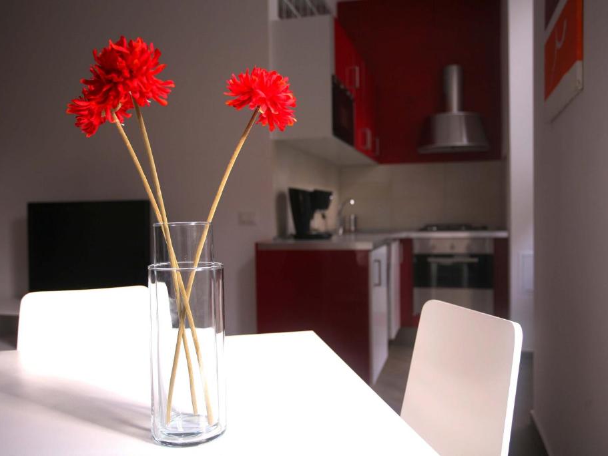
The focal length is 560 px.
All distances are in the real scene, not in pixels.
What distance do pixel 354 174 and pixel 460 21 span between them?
159 cm

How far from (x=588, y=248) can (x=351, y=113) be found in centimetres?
246

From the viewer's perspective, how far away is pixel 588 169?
61.3 inches

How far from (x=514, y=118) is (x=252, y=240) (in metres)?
1.95

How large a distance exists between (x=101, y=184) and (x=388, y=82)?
2690 millimetres

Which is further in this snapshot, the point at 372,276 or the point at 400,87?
the point at 400,87

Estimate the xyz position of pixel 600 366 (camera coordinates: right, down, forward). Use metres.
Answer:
(0.76, 0.36, 1.43)

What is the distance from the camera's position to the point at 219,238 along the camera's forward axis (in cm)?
334

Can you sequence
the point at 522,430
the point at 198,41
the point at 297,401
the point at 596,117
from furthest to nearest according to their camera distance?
the point at 198,41, the point at 522,430, the point at 596,117, the point at 297,401

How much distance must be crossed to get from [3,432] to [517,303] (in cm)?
353

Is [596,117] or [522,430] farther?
[522,430]

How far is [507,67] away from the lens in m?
3.90

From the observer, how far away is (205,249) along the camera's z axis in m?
0.84

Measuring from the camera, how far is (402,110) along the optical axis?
4.98 m

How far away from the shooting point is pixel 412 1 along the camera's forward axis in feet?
16.1

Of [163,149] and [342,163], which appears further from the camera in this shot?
[342,163]

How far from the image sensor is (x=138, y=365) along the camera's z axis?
122cm

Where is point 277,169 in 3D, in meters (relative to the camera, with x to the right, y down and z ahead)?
(-0.16, -0.35, 3.37)

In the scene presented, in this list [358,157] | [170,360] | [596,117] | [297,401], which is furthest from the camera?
[358,157]

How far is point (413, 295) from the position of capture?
4309 millimetres

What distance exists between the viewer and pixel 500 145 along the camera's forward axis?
4735 mm

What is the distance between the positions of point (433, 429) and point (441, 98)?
13.7ft

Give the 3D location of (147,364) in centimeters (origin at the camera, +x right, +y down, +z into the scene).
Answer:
(-34, 30, 123)
